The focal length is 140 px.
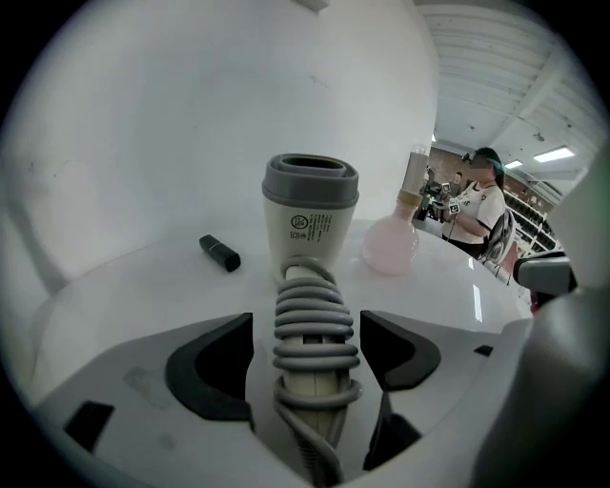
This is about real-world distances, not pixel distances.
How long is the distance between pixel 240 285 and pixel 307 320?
0.298 feet

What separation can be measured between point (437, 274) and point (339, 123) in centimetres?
43.7

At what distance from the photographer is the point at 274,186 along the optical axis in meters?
0.085

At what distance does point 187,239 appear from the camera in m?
0.191

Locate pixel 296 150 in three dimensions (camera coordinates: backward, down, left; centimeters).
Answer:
(-29.7, -21.5, 2.3)

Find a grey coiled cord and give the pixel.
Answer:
(313, 334)

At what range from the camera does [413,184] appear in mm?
849

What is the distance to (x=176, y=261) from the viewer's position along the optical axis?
0.151 m

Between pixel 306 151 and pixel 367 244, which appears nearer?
pixel 367 244

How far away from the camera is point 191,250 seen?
0.173 m

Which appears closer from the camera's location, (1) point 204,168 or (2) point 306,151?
(1) point 204,168

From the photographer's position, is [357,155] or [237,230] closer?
[237,230]

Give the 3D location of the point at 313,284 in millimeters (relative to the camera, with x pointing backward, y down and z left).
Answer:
(-103, 30, -4)

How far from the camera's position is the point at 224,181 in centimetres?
23.2

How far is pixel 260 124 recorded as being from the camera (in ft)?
0.720

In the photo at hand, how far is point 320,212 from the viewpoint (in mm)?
89

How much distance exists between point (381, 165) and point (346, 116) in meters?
0.349

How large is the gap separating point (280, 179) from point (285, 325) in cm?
9.3
